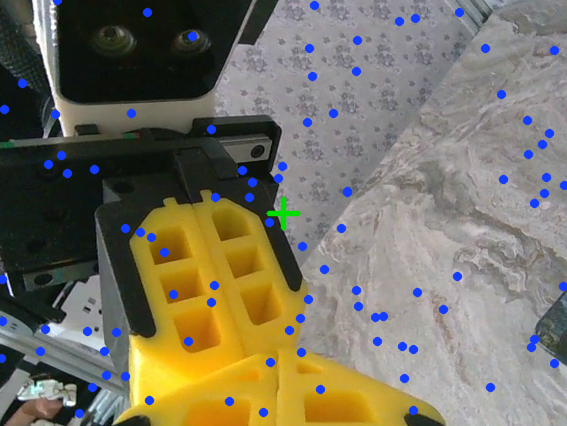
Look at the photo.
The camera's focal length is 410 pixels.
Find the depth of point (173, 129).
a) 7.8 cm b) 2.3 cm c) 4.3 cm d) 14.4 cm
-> d
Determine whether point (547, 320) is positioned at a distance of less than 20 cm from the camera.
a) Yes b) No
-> b
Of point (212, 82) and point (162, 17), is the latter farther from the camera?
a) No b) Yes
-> a
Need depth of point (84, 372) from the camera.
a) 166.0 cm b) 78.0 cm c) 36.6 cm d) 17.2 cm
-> b
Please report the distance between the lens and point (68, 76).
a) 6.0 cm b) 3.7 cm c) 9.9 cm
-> c
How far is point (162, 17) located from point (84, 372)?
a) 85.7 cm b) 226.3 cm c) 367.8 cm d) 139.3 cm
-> a
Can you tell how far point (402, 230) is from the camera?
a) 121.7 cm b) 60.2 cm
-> b
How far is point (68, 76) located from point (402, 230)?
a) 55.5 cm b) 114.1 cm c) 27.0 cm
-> a
